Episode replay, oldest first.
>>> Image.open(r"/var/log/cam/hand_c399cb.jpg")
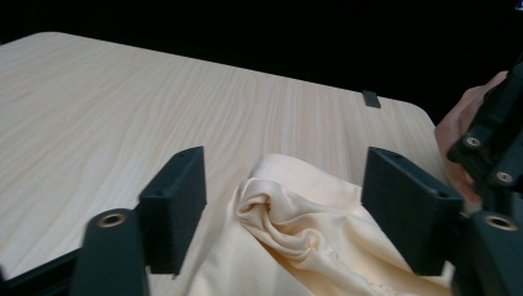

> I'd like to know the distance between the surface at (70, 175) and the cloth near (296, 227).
~0.18m
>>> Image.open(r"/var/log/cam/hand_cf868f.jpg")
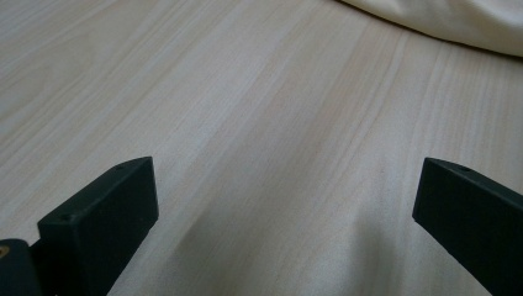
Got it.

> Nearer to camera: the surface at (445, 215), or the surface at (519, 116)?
the surface at (445, 215)
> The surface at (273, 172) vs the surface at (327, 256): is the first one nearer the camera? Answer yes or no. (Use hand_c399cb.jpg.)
no
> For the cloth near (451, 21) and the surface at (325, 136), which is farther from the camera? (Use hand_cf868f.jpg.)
the cloth near (451, 21)
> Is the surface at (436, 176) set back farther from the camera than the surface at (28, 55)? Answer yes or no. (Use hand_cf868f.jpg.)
no
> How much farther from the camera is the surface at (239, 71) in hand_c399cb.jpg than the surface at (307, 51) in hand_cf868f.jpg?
0.24m
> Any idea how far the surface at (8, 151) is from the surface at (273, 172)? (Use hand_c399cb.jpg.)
~0.22m
